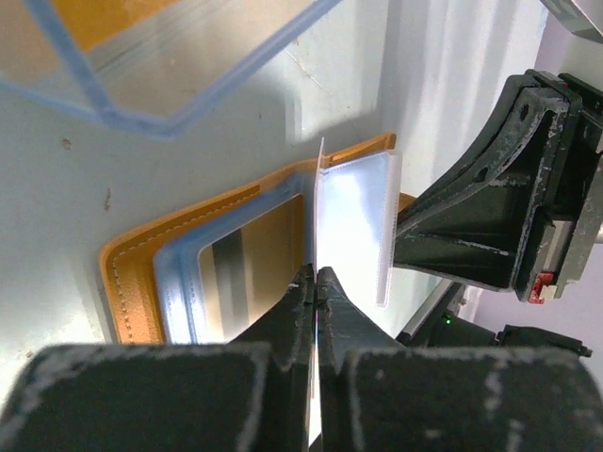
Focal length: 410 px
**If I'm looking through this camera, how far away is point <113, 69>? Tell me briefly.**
Somewhere near 9.8 cm.

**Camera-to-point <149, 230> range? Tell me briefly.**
11.8 cm.

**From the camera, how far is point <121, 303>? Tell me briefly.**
About 11.7 cm.

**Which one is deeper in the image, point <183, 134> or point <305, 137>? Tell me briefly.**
Point <305, 137>, by depth.

